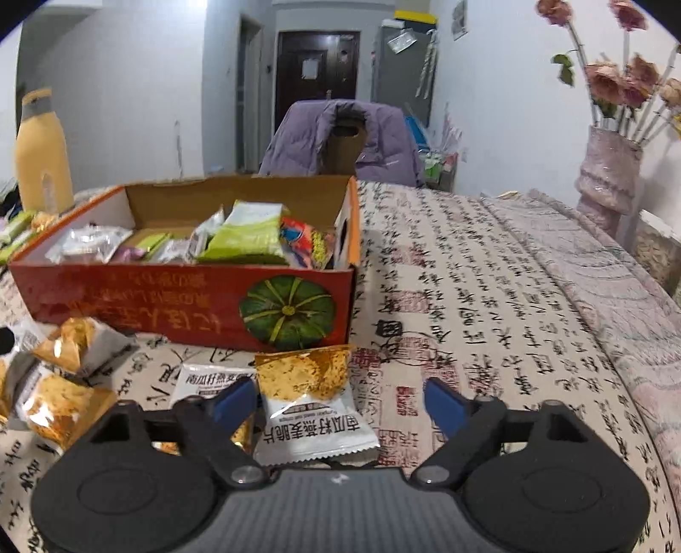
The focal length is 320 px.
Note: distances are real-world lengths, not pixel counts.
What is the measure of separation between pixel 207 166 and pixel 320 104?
1974mm

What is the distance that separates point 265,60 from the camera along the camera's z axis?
3206 millimetres

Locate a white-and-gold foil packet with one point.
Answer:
[310,399]

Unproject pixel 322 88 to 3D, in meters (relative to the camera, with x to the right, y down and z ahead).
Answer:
(-0.273, -3.138, 3.742)

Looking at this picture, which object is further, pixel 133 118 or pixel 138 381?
pixel 133 118

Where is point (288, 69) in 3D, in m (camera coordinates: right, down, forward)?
(-0.757, -3.411, 3.564)

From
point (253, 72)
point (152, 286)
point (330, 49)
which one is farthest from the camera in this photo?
point (330, 49)

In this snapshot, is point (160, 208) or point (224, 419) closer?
point (224, 419)

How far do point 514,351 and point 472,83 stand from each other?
6.176ft

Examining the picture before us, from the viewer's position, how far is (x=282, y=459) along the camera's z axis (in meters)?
0.129

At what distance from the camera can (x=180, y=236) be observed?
14.34 inches

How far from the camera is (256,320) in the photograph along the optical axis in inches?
7.61

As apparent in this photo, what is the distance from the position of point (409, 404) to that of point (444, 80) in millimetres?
2698

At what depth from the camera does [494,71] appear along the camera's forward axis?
108.0 cm

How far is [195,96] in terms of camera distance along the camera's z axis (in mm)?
2043

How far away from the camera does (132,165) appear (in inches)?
92.65

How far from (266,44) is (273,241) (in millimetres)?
4601

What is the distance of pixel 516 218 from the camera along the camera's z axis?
0.489m
